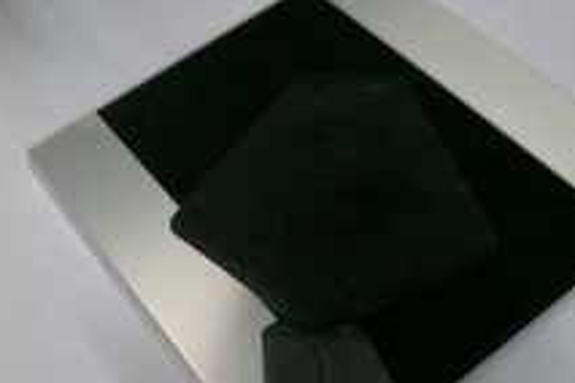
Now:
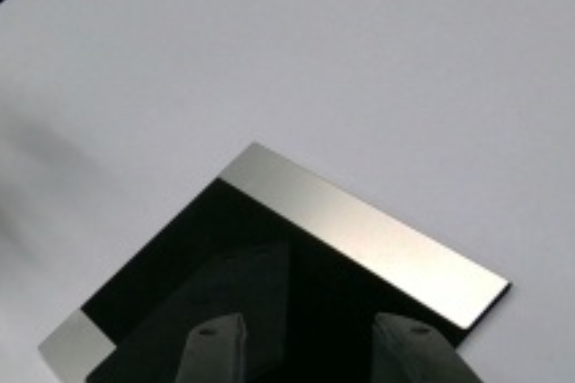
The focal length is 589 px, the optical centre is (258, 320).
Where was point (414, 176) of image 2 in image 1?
[572, 36]
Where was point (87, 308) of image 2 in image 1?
[108, 114]
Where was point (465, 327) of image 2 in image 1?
out of view
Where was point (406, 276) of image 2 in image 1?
[558, 152]
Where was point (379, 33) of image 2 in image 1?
out of view
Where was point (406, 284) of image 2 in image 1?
[557, 162]
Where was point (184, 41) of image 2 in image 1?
out of view
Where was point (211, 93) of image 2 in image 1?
out of view
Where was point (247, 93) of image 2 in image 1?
out of view
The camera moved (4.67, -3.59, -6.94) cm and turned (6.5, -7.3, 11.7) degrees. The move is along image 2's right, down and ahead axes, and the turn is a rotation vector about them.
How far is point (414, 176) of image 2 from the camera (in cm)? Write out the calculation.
Match in image 1: (572, 36)
Lens distortion: small
With the camera's turn undone = (572, 36) rotated by (-6.5, 7.3, -11.7) degrees = (594, 32)
Parallax in x = 594 - 414 = 180 px
Pixels from centre = 594 - 258 = 336 px
Depth = (focal length * move right - pixels from centre * move ahead) / parallax = (589 * 4.67 - 336 * (-6.94)) / 180 = (2750.63 - (-2331.84)) / 180 = 5082.47 / 180 = 28.2 cm
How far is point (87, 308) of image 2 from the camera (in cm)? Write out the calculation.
Match in image 1: (108, 114)
Lens distortion: small
With the camera's turn undone = (108, 114) rotated by (-6.5, 7.3, -11.7) degrees = (159, 215)
Parallax in y = 215 - 308 = -93 px
Pixels from centre = 215 - 320 = -105 px
Depth = (focal length * move down - pixels from centre * move ahead) / parallax = (589 * (-3.59) - (-105) * (-6.94)) / (-93) = (-2114.51 - 728.7) / (-93) = -2843.21 / (-93) = 30.6 cm
